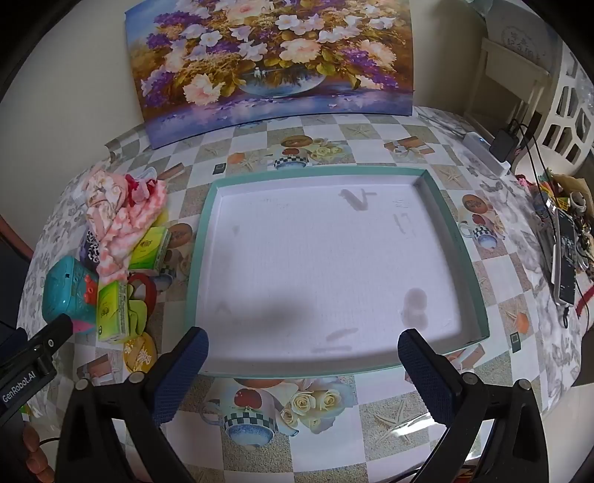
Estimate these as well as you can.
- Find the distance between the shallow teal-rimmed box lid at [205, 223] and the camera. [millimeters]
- about 246 mm
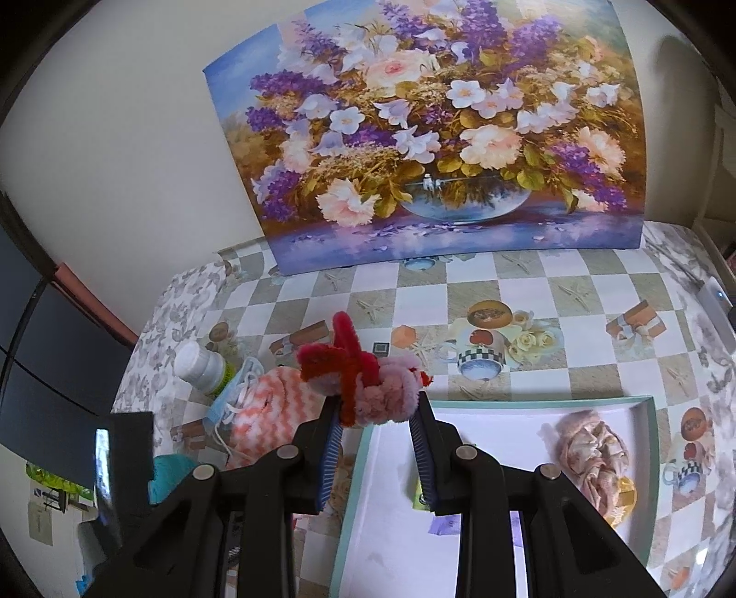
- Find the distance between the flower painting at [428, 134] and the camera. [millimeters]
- about 276 mm
